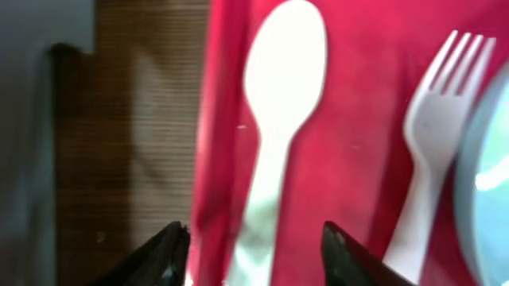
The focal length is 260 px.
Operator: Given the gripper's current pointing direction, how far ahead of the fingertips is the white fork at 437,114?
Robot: 4.0 centimetres
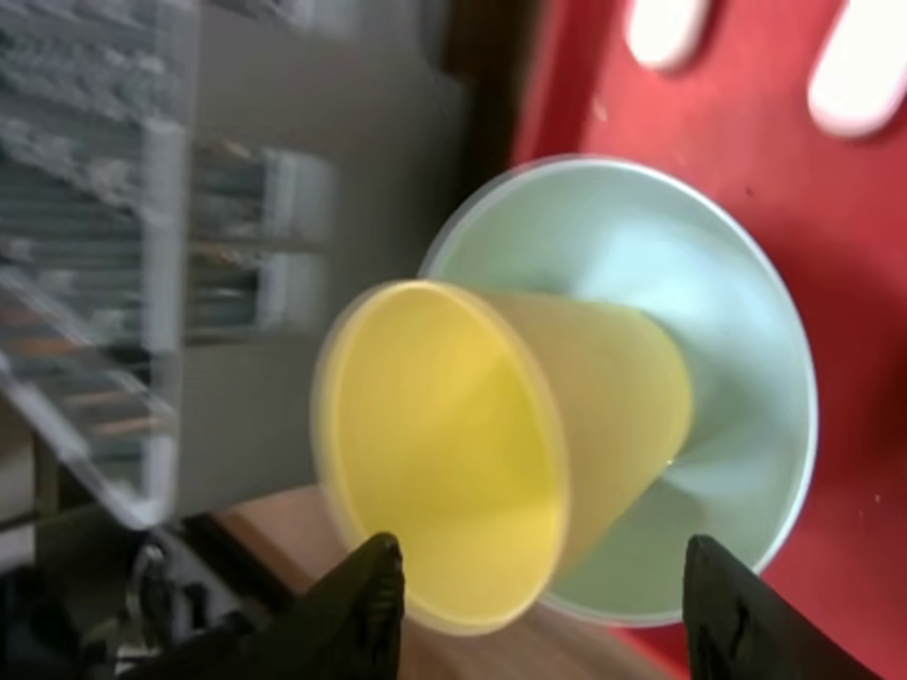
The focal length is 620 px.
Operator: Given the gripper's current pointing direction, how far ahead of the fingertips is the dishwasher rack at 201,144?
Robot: 10.0 centimetres
